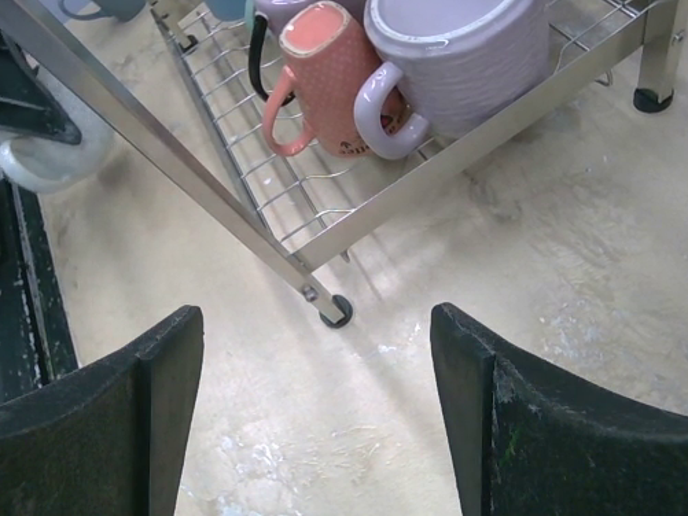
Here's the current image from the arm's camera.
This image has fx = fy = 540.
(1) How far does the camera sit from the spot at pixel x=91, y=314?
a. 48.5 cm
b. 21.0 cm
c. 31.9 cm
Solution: a. 48.5 cm
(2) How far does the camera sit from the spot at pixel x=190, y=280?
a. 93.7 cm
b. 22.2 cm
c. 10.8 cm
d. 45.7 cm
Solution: d. 45.7 cm
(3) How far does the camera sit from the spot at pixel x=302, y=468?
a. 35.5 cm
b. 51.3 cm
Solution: a. 35.5 cm
